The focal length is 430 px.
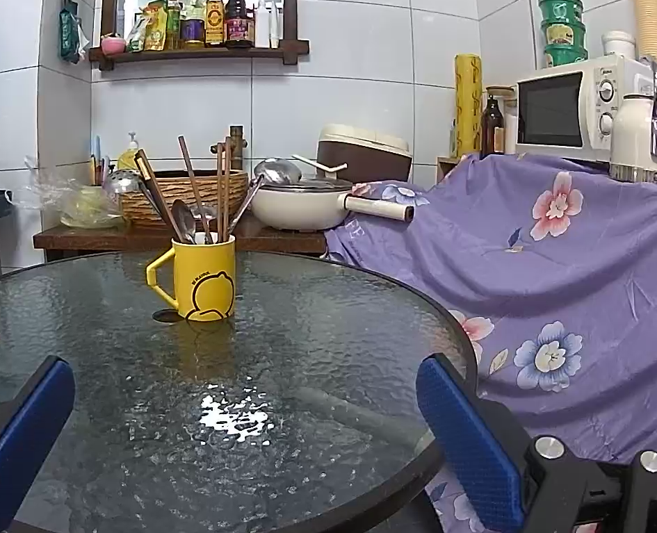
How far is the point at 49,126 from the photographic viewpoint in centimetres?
101.0

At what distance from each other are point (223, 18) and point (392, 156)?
723 mm

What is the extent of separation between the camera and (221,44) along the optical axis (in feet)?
4.115

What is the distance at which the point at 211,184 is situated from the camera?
1061 mm

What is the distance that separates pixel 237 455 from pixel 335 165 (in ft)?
3.515

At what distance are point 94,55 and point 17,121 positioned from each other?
44.8 centimetres

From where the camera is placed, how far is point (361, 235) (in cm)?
108.9

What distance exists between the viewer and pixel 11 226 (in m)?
0.997

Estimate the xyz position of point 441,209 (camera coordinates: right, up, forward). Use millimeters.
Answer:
(300, 143, 1089)

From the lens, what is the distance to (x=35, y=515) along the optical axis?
0.198 metres

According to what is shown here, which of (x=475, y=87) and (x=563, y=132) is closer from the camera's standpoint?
(x=563, y=132)

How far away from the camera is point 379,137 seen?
130.7 cm

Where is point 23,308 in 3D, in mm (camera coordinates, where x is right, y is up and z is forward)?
(-440, -72, 511)

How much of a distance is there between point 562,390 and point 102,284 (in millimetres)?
806

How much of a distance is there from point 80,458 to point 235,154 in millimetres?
1215

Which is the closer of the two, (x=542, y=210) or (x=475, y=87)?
(x=542, y=210)

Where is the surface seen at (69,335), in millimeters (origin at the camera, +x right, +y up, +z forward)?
(-316, -93, 457)

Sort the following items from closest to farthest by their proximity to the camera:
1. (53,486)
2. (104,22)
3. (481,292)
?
1. (53,486)
2. (481,292)
3. (104,22)

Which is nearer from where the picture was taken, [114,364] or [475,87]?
[114,364]

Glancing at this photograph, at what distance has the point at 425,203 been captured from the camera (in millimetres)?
1079

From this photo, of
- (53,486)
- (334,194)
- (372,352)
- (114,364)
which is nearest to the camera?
(53,486)

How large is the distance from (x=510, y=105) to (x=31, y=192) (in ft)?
4.696

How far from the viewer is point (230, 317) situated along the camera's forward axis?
22.42 inches
